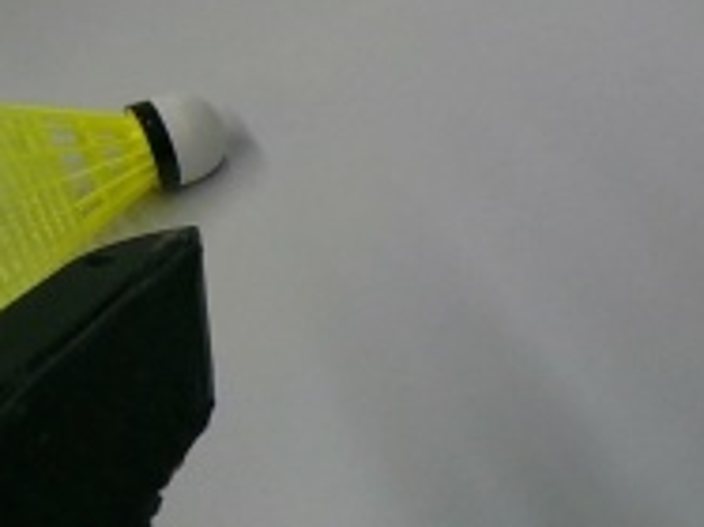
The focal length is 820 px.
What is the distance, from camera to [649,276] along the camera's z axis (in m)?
0.20

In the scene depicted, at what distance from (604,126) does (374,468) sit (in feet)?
0.38

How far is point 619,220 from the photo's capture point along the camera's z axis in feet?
0.70

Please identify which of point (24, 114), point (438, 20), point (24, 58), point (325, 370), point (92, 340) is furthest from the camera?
point (24, 58)

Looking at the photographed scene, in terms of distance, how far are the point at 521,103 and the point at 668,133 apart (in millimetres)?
46

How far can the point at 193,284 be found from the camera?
0.09 metres

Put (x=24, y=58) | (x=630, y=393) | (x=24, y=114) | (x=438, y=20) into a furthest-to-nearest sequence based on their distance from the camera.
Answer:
(x=24, y=58)
(x=438, y=20)
(x=24, y=114)
(x=630, y=393)

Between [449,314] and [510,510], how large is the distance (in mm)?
52

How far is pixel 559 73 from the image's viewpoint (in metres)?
0.25

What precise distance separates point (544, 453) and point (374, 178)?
0.317 ft

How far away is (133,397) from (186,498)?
5.22 inches

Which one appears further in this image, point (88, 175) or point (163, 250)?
point (88, 175)

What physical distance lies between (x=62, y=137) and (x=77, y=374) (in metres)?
0.18

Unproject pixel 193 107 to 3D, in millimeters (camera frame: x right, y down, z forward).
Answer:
(-45, -46, 251)

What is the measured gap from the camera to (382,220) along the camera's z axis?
0.770 feet

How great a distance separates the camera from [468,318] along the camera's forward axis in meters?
0.21

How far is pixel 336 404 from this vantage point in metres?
0.21

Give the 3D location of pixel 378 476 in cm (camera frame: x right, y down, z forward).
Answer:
(0.7, 4.9, 19.6)

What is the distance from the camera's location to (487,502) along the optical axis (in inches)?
7.28

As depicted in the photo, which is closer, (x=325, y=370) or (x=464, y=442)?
(x=464, y=442)

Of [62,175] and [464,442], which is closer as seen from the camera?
[464,442]

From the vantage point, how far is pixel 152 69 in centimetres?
29.5

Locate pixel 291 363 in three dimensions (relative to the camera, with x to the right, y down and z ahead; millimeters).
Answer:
(-14, 25, 218)
